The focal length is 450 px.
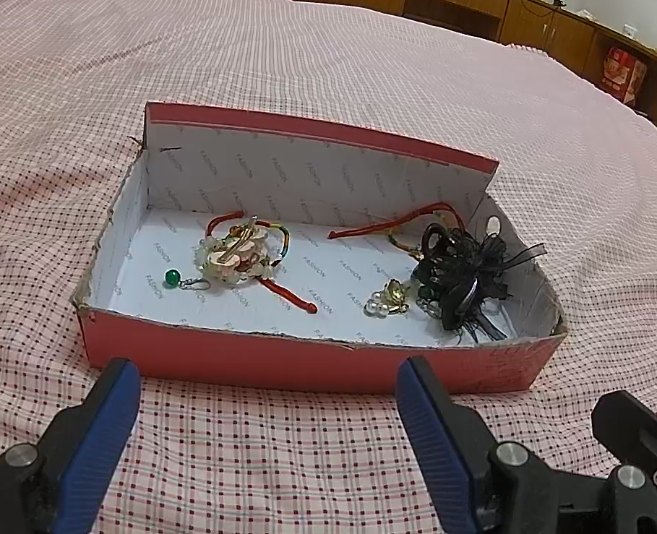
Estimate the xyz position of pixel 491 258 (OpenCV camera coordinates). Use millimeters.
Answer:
(116, -6, 299)

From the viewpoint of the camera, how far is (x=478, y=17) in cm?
213.2

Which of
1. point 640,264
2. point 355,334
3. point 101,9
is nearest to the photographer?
point 355,334

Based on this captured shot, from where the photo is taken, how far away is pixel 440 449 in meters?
0.086

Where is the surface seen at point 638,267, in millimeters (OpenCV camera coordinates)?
(344, 4, 401)

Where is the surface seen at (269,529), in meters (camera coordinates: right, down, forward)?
(-0.022, 0.112, 0.164)

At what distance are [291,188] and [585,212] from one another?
14.11 inches

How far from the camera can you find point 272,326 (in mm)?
259

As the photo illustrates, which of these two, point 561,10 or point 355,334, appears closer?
point 355,334

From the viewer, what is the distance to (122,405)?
9.9 centimetres

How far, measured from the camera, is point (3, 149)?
324 millimetres

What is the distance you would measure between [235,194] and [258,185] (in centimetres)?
1.9

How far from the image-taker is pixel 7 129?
0.354 meters

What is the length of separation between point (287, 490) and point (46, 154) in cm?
33.9

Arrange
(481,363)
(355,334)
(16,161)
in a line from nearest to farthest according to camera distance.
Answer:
(481,363)
(355,334)
(16,161)

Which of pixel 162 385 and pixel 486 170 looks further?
pixel 486 170

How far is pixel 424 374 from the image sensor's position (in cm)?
10.8

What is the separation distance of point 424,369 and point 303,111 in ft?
1.479

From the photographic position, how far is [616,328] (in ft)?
1.059

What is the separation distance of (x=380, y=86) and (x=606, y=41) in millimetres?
2092

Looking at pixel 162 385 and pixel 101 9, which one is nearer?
pixel 162 385

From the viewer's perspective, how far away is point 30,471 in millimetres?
66

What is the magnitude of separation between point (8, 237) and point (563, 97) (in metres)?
1.126
